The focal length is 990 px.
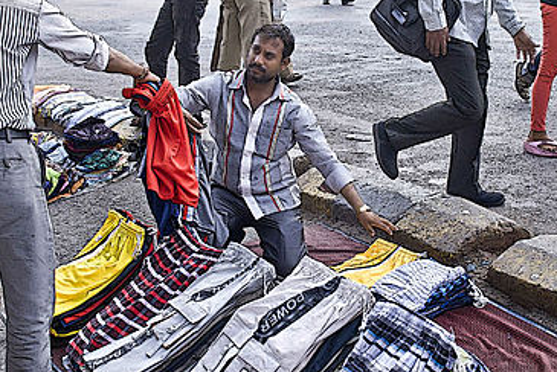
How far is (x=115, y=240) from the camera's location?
185 inches

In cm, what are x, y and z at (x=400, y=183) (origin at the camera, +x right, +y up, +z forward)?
(71, 1, 572)

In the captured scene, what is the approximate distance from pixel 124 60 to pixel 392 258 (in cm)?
179

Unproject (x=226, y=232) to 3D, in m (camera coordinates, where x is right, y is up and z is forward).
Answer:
(-0.23, -0.21, 4.44)

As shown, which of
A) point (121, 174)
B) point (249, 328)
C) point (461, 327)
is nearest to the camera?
point (249, 328)

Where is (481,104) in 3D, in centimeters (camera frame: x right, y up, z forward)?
(112, 45, 543)

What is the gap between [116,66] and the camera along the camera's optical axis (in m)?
3.58

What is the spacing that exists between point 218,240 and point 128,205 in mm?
1913

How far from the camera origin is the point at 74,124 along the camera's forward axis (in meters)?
6.92

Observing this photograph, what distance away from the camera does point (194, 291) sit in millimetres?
3734

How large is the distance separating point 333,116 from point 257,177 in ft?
12.3

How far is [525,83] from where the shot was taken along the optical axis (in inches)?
325

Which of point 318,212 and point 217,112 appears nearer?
point 217,112

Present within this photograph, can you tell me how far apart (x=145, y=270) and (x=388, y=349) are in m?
1.39

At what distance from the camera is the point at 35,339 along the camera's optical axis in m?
3.50

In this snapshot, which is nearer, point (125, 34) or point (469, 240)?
point (469, 240)

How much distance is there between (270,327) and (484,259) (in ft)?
6.36

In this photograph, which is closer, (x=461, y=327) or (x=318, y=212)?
(x=461, y=327)

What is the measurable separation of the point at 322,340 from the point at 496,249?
6.70 feet

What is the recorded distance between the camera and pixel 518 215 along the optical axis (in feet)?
18.2

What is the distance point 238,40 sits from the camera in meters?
7.25

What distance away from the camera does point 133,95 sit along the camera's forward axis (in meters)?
4.03

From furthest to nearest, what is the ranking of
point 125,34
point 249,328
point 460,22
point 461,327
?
point 125,34, point 460,22, point 461,327, point 249,328
